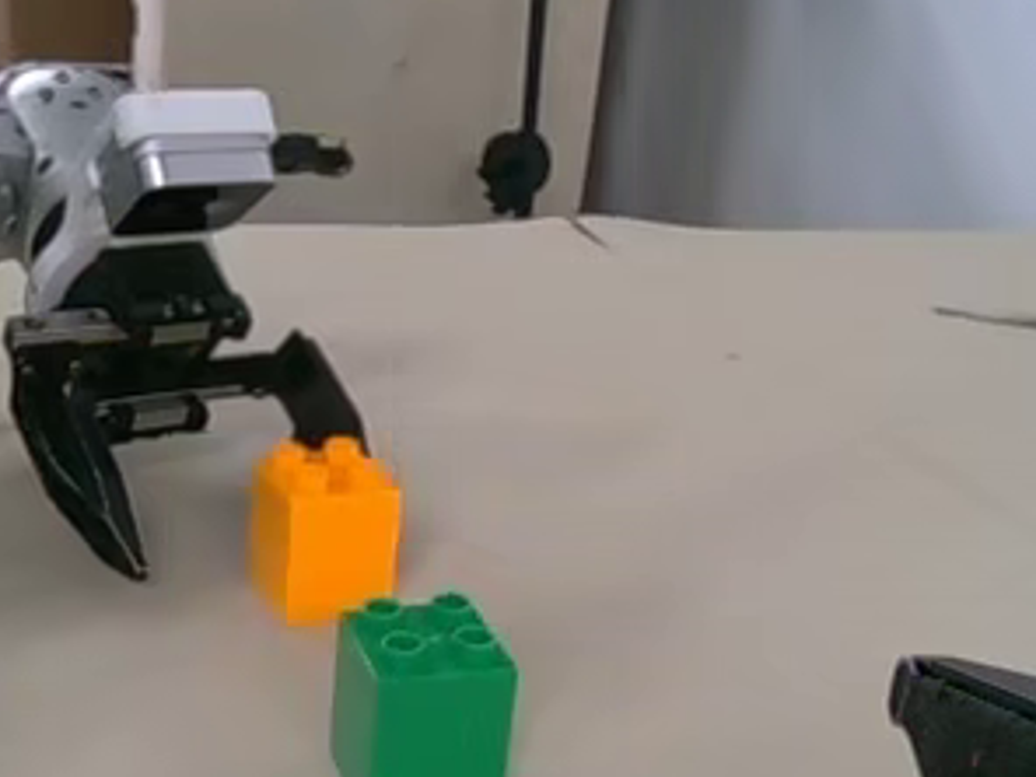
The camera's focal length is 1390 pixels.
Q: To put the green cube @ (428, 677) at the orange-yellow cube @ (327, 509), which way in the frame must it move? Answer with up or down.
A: up
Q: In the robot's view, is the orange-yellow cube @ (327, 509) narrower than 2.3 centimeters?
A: no
